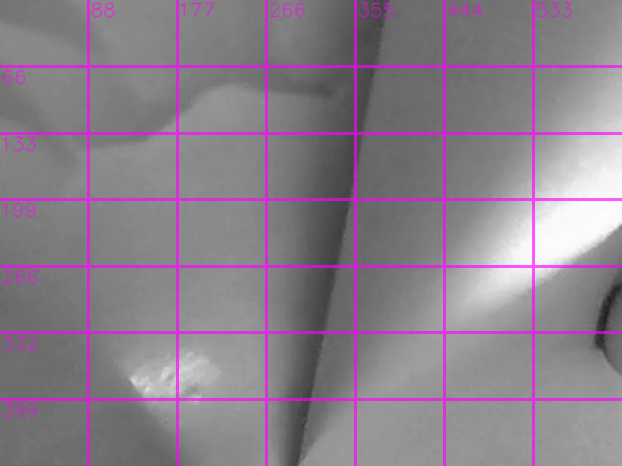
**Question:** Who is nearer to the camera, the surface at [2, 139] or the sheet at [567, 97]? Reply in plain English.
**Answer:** The surface at [2, 139] is closest.

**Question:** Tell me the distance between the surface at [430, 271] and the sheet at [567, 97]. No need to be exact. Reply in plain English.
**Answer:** Close to 3 centimeters.

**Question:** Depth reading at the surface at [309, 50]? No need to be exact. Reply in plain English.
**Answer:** About 9 centimeters from the camera.

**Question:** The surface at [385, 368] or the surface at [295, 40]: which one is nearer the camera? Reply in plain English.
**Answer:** That's the surface at [295, 40].

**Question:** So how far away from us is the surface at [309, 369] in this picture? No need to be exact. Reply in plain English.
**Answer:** It's roughly 10 centimeters from the lens.

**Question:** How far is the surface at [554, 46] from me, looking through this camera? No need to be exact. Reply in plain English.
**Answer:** Maybe 12 centimeters.

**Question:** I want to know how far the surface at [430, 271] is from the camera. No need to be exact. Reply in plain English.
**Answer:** Roughly 11 centimeters from the viewpoint.

